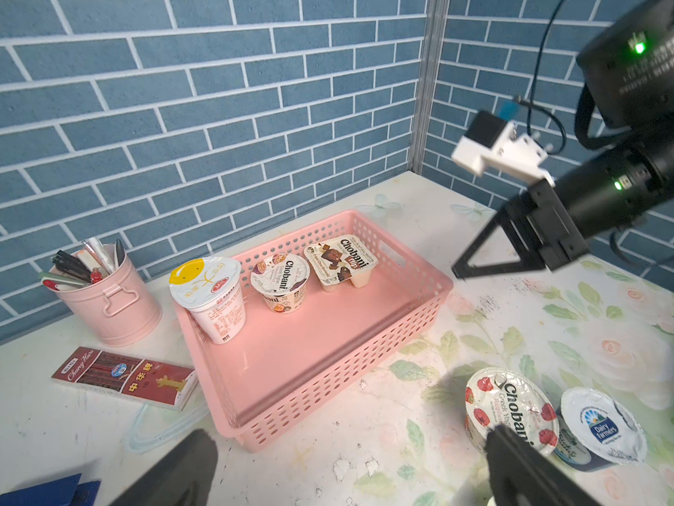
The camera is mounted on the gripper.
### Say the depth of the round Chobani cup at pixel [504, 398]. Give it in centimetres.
32.8

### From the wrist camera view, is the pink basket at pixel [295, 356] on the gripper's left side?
Yes

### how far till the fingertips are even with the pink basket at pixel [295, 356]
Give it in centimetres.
25.6

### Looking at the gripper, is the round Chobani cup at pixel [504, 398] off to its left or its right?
right

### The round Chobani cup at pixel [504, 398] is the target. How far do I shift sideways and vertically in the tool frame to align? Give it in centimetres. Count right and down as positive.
[17.9, 18.5]

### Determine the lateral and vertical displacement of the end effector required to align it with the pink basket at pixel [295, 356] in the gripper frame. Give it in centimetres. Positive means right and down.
[-7.9, 20.6]

